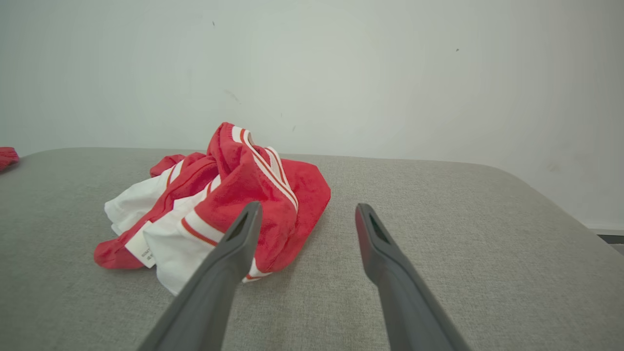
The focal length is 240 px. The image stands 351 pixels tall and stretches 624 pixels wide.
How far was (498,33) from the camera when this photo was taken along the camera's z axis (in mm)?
514

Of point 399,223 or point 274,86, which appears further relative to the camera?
point 274,86

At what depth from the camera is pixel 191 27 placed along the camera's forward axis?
55.9 cm

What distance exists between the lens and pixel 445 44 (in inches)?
20.98

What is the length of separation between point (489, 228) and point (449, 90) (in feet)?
1.388

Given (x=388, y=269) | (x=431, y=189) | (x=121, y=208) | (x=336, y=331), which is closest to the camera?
(x=388, y=269)

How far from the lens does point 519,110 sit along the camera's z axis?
585mm

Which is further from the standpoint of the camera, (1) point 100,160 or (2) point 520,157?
(2) point 520,157

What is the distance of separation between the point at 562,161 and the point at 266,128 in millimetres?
820

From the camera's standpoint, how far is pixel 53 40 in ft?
1.964

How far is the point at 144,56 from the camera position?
0.600m

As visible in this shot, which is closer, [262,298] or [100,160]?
[262,298]

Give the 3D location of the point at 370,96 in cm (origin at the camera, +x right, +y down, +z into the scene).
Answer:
(15.0, -19.4, 59.9)

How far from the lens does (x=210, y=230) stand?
0.159 m

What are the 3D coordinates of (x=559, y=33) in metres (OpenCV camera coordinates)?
(0.556, -0.313, 0.502)

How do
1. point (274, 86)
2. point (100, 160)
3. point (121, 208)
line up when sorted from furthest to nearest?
point (274, 86) > point (100, 160) > point (121, 208)

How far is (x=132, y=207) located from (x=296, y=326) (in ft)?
0.620

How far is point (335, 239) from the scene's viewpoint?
0.248 metres

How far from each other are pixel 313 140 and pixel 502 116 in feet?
1.584

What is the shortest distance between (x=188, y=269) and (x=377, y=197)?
0.230 meters

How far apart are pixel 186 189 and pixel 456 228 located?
0.285 m

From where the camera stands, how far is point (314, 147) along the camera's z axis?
0.676 meters

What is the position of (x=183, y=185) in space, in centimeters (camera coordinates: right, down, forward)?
(-11.4, 1.0, 21.7)
